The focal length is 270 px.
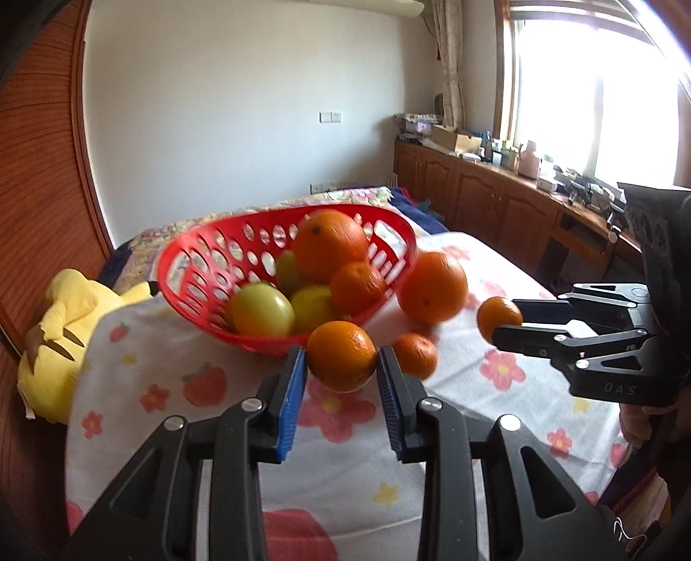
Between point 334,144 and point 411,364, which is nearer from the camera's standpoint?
point 411,364

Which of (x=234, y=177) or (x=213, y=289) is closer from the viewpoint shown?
(x=213, y=289)

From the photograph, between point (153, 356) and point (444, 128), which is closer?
point (153, 356)

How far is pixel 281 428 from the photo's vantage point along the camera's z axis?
0.235ft

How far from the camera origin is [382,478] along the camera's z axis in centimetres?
15.8

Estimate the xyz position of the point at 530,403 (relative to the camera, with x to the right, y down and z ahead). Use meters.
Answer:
(0.185, 0.116, 0.195)

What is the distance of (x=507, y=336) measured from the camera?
0.14 m

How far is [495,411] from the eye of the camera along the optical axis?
0.20 m

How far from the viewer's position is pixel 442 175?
165.3cm

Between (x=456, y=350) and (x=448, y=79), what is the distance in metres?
2.17

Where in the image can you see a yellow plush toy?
(65, 337)

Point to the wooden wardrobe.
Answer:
[39,173]

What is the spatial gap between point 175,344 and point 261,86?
1943 millimetres

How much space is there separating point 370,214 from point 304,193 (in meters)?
1.93

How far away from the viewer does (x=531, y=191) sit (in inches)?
40.72

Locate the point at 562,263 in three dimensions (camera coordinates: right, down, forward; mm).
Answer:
(1371, -140, 1234)

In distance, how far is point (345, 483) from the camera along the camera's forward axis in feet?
0.51

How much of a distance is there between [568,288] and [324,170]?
197.8 centimetres

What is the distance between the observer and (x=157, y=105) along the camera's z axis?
3.909 ft

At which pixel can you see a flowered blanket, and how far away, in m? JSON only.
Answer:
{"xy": [166, 367], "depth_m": 0.228}

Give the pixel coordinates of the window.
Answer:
(596, 95)

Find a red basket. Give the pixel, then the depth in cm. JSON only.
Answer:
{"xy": [285, 276], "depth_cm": 29.9}

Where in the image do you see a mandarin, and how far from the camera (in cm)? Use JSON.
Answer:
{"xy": [341, 356], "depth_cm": 11.1}
